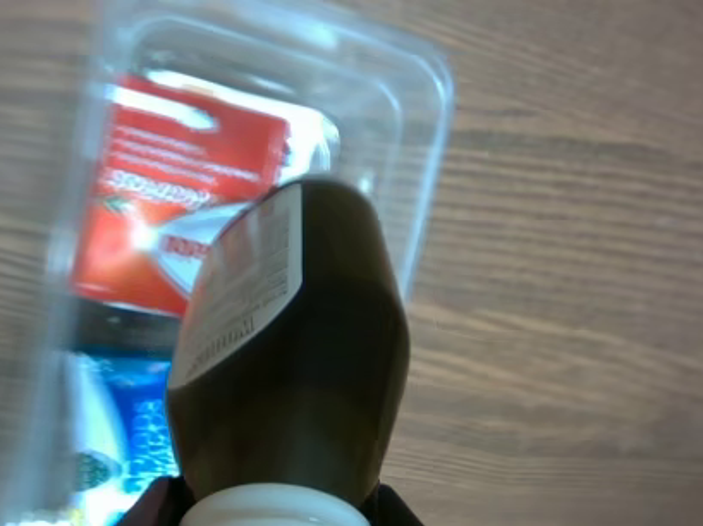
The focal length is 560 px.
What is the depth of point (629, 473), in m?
0.387
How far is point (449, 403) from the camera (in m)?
0.348
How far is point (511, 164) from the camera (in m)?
0.329
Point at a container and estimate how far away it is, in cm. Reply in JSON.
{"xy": [354, 78], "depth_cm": 30.2}
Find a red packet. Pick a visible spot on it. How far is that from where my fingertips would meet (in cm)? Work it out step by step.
Where the fingertips would meet: at (265, 508), depth ≈ 9.5 cm
Red packet: at (193, 155), depth ≈ 22.1 cm
Forward = object depth - fingertip depth = 22.1 - 9.5 = 12.6 cm
Right of the fingertips ≈ -3.0 cm
Down from the fingertips ≈ -9.5 cm
Distance = √(forward² + right² + down²) = √(12.6² + (-3.0)² + (-9.5)²) = 16.1 cm
